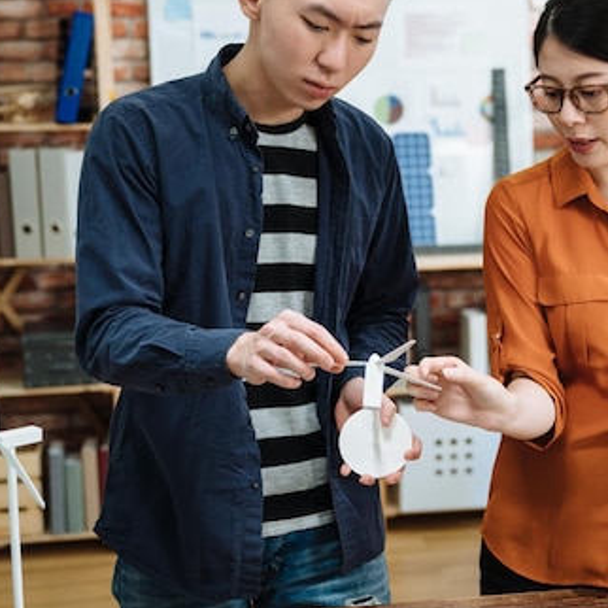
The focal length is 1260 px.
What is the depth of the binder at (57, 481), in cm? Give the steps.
Edges: (55, 439), (57, 534)
Physical size ≈ 31.4 cm
Size in pixels = √((57 − 55)² + (534 − 439)²) = 95 px
Depth = focal length × physical size ÷ size in pixels = 1260 × 31.4 ÷ 95 = 416.5 cm
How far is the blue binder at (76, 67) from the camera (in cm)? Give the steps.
Edges: (84, 12), (65, 123)
Physical size ≈ 36.1 cm
Size in pixels = √((84 − 65)² + (123 − 12)²) = 113 px
Depth = focal length × physical size ÷ size in pixels = 1260 × 36.1 ÷ 113 = 402.5 cm
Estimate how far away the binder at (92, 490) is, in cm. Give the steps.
Edges: (88, 437), (94, 526)
Physical size ≈ 29.5 cm
Size in pixels = √((94 − 88)² + (526 − 437)²) = 89 px
Depth = focal length × physical size ÷ size in pixels = 1260 × 29.5 ÷ 89 = 417.6 cm
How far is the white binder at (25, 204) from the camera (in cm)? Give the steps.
Edges: (21, 148), (29, 259)
Physical size ≈ 35.7 cm
Size in pixels = √((29 − 21)² + (259 − 148)²) = 111 px
Depth = focal length × physical size ÷ size in pixels = 1260 × 35.7 ÷ 111 = 405.2 cm
